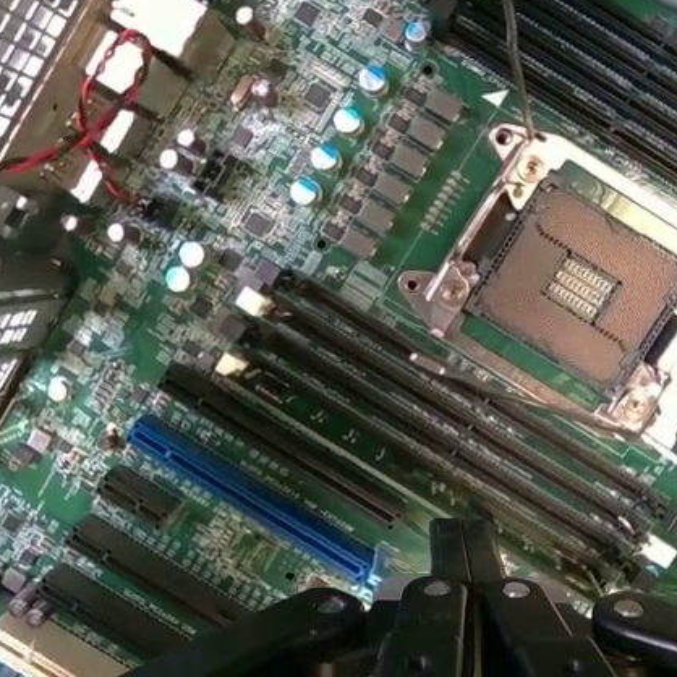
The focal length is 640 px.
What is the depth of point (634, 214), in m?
0.21
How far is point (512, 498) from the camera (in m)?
0.21
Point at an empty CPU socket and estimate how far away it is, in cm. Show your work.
Position in the image: (580, 279)
Endpoints: (503, 239), (657, 333)
Apparent span = √((657 - 503)² + (333 - 239)²) = 180 px
Actual span ≈ 5.9 cm
Depth = focal length · actual span / apparent span = 640 · 5.9 / 180 = 21.0 cm
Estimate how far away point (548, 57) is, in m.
0.20
